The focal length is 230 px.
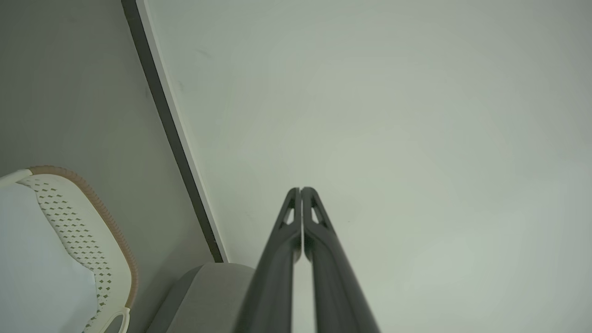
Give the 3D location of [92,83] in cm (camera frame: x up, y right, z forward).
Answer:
(21.2, -46.6, 49.1)

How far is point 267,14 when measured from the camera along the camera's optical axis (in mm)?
564

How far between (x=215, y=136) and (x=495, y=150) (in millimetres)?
893

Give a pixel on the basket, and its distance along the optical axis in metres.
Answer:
(109, 222), 0.368 metres

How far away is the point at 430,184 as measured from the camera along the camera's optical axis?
767 mm

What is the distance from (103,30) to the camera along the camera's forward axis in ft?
1.699

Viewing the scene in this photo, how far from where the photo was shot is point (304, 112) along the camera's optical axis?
26.74 inches

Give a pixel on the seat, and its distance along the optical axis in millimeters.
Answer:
(208, 292), 643 millimeters

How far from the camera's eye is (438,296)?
104.2cm

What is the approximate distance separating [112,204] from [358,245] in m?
0.836

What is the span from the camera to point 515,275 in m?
0.938

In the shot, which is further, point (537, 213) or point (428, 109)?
point (537, 213)

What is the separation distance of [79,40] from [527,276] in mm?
1718

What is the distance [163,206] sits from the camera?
721mm

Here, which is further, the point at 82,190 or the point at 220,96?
the point at 220,96

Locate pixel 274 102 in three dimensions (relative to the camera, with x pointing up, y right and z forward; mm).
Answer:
(221, -68, 672)

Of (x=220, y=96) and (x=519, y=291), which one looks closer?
(x=220, y=96)

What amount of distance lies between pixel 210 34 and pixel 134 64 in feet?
0.765

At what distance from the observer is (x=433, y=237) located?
874mm
